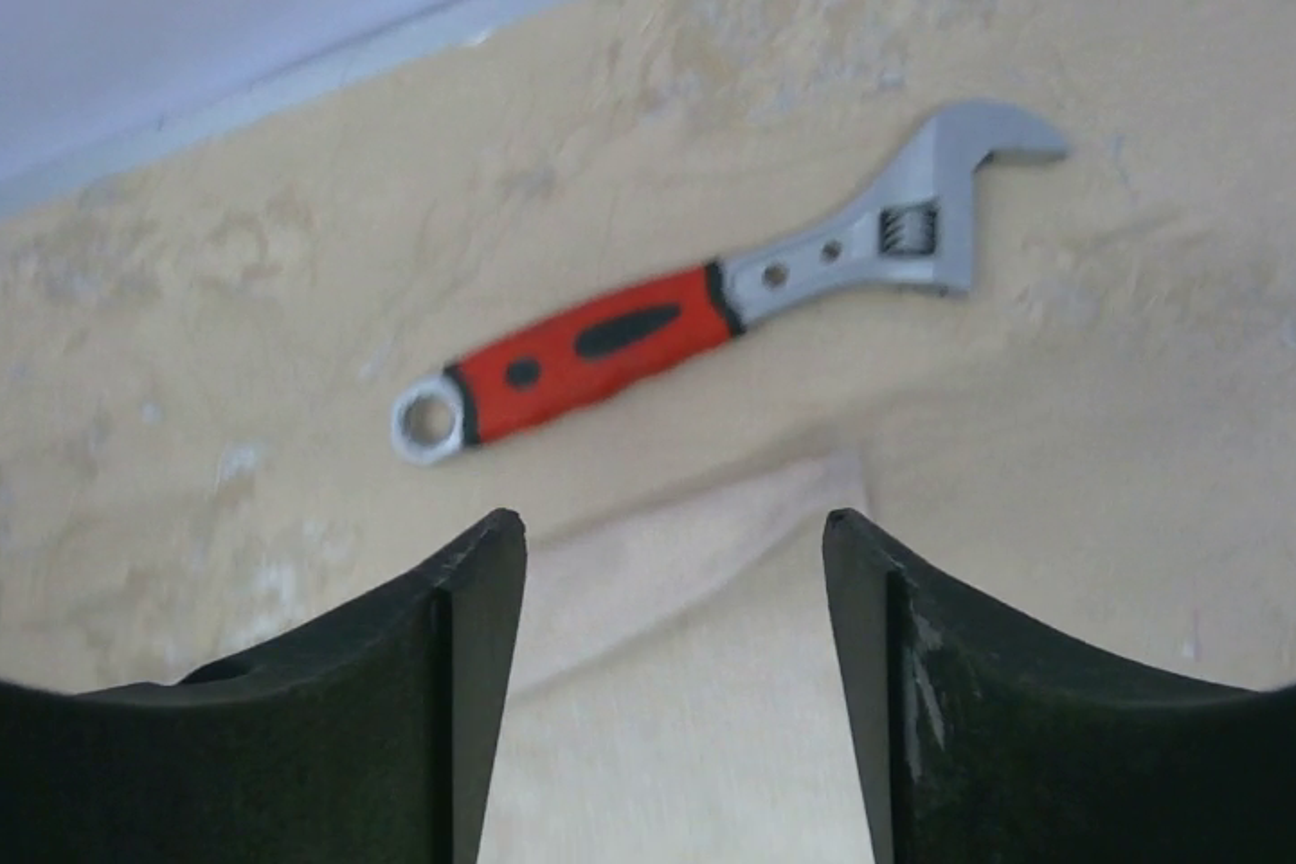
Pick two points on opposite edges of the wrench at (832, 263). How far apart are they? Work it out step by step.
Actual size ≈ 23.4 cm
Edges: (485, 443), (1067, 142)
Apparent size = sqrt((1067 - 485)^2 + (443 - 142)^2) = 655 px
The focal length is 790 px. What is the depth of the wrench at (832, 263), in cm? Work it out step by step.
Depth = focal length * actual size / apparent size = 790 * 23.4 / 655 = 28.2 cm
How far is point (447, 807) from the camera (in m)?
0.101
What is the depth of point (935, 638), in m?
0.088
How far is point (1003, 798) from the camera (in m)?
0.069
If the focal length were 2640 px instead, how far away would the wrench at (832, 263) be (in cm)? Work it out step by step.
Depth = focal length * actual size / apparent size = 2640 * 23.4 / 655 = 94.3 cm
